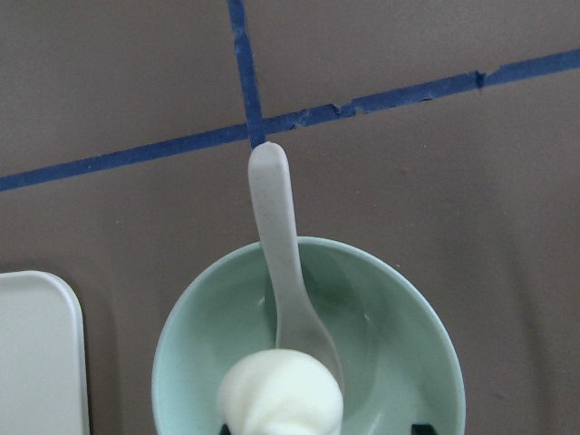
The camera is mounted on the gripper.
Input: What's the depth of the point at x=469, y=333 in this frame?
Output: About 21.7 cm.
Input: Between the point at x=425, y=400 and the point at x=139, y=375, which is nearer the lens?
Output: The point at x=425, y=400.
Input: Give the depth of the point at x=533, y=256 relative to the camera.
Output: About 21.3 cm.
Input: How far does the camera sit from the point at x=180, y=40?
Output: About 26.0 cm.
